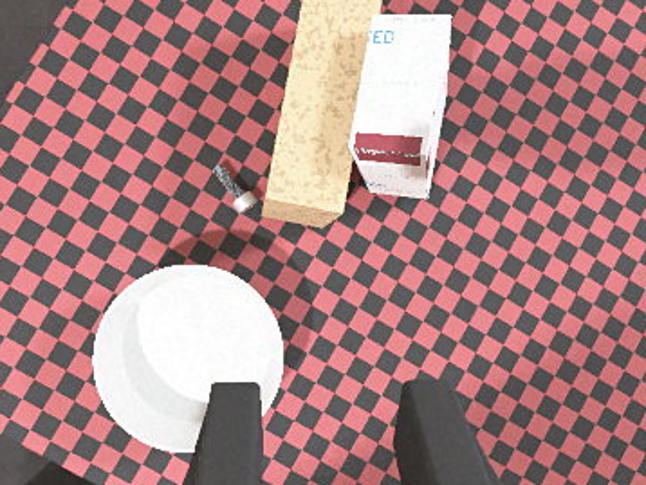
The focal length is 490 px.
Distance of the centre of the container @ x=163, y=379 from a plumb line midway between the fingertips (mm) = 50
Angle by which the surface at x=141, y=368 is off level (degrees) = 0
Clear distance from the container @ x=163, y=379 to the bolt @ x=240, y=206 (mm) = 42
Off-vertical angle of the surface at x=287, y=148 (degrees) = 90
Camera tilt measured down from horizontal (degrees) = 80
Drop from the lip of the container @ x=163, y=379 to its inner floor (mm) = 43
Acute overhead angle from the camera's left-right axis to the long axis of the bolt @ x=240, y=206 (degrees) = 52
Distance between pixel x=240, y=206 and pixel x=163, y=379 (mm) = 122
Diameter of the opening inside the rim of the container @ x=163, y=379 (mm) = 102
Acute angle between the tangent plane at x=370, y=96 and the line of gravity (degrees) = 68
